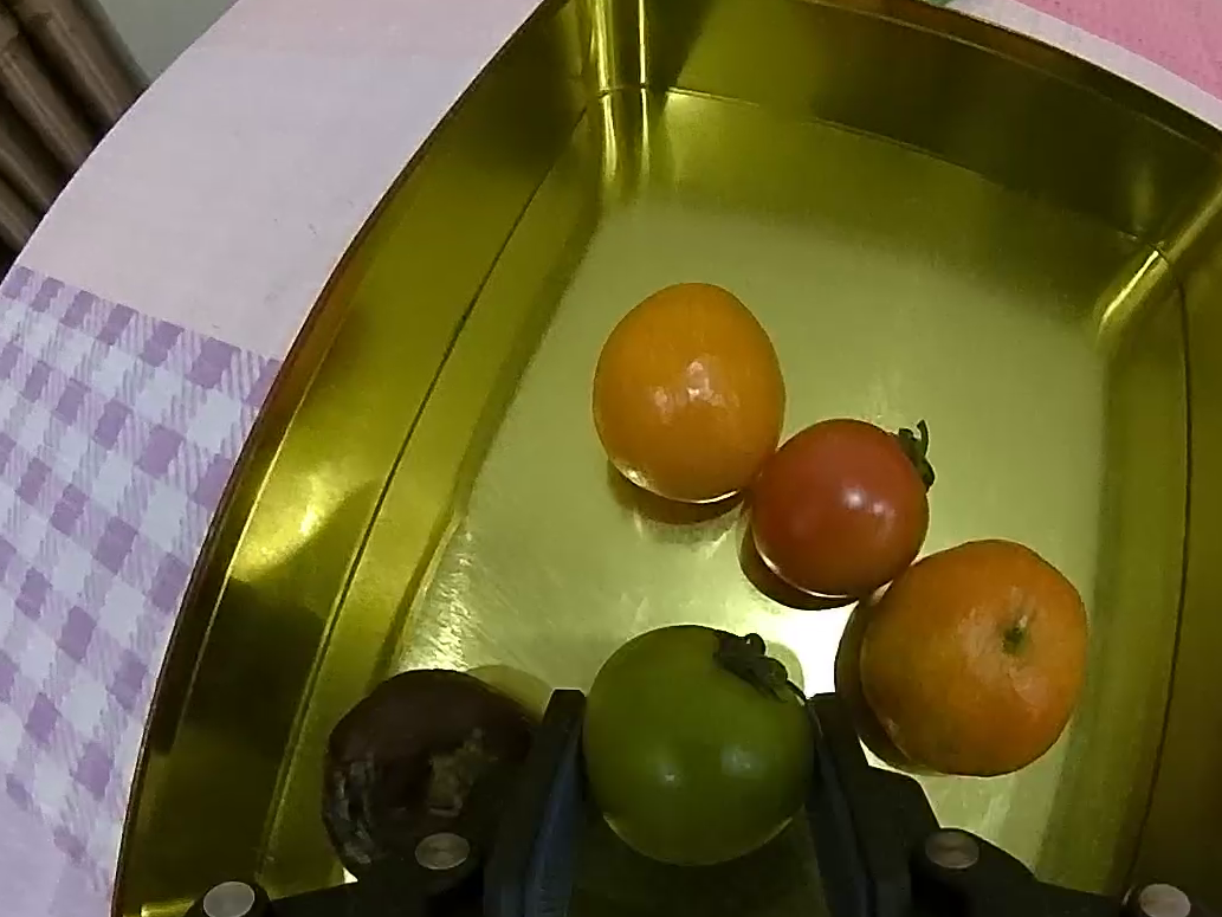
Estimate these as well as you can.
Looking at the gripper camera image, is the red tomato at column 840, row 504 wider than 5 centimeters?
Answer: no
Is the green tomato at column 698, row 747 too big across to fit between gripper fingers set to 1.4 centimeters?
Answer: yes
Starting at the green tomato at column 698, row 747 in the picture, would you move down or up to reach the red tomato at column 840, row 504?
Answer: up
